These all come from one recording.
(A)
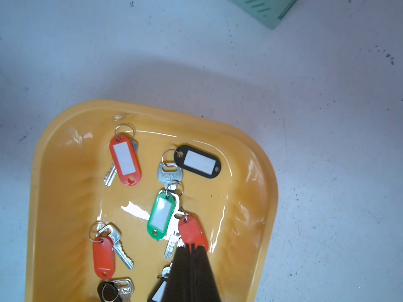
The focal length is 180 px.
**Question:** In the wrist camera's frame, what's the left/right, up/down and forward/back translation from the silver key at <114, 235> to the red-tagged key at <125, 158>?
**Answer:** 0.017m to the right; 0.077m up; 0.015m back

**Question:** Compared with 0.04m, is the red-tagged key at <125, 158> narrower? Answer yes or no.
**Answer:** yes

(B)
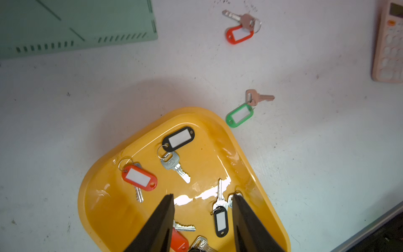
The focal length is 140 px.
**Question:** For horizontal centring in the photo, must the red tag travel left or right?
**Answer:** right

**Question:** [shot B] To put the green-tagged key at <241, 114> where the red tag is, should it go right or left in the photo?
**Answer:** left

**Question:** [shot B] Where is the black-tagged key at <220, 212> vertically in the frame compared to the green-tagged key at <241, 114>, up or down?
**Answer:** down

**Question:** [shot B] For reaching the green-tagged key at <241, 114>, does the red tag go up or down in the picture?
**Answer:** up

